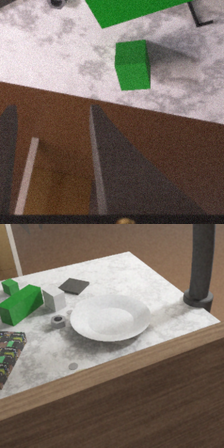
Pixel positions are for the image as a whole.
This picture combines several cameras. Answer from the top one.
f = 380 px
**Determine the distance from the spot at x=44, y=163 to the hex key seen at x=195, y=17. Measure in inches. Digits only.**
66.0

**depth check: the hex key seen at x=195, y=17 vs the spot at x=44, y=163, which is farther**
spot at x=44, y=163

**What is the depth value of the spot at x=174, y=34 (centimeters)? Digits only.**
43.8

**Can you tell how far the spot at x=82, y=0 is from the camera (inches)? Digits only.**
15.9

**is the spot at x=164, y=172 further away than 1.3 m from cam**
yep

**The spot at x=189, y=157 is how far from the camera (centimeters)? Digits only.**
182.4

